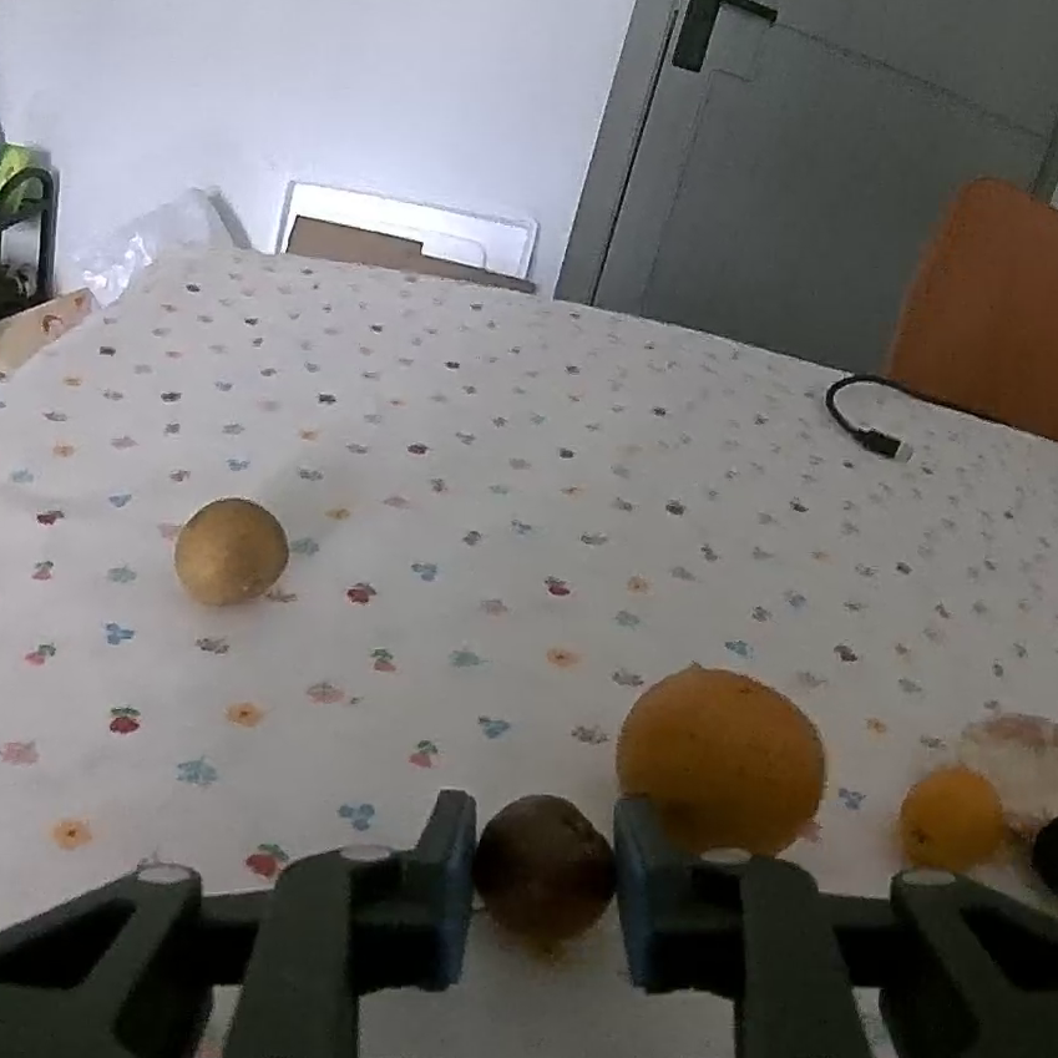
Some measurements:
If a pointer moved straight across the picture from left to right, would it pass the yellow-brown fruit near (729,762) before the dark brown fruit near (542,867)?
no
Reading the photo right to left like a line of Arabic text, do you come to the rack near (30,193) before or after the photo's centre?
after
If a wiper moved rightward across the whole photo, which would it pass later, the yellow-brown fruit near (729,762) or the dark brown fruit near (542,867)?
the yellow-brown fruit
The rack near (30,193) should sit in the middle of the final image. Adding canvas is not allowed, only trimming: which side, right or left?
right
